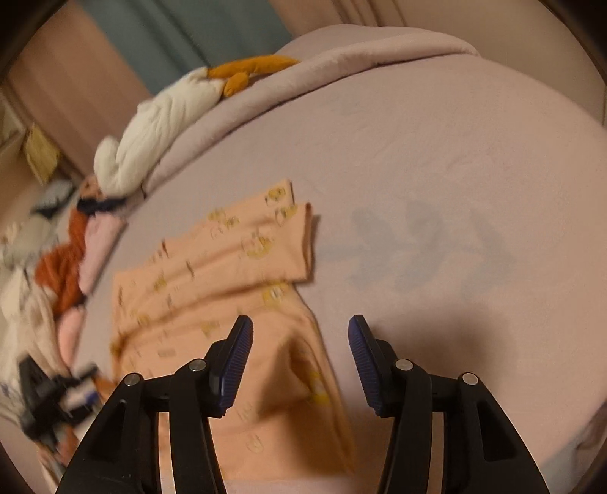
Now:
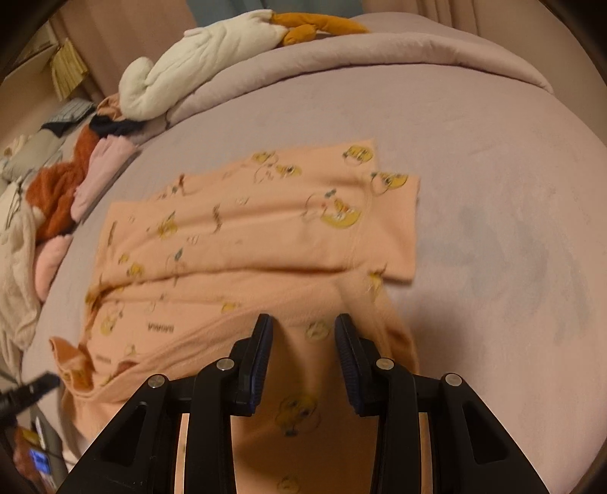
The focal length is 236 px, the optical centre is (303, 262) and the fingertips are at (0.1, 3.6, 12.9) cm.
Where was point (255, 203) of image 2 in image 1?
[211, 252]
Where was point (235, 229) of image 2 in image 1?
[203, 274]
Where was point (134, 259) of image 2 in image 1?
[140, 311]
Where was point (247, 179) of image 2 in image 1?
[206, 236]
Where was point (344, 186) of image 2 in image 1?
[264, 225]
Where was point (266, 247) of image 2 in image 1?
[218, 281]
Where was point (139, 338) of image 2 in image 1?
[153, 365]
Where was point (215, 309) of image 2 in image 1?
[198, 331]
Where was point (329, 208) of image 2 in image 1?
[256, 244]
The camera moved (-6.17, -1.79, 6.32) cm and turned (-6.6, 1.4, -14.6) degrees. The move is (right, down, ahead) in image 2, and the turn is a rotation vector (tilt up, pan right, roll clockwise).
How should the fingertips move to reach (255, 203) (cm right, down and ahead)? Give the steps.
Match in image 1: (211, 252)
Lens distortion: too large to triangulate
Depth ≈ 17.8 cm
Right of the camera ≈ -3.8 cm
Down from the camera ≈ -4.6 cm
From the fingertips = (right, down, depth) − fingertips = (-3.8, -4.6, 17.8) − (0.1, 3.6, 12.9) = (-3.9, -8.2, 4.9) cm
Would the fingertips close on that exact spot? no
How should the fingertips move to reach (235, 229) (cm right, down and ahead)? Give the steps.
Match in image 1: (203, 274)
Lens distortion: too large to triangulate
Depth ≈ 17.5 cm
Right of the camera ≈ -5.2 cm
Down from the camera ≈ -2.5 cm
From the fingertips = (right, down, depth) − fingertips = (-5.2, -2.5, 17.5) − (0.1, 3.6, 12.9) = (-5.3, -6.1, 4.6) cm
Would the fingertips close on that exact spot? no
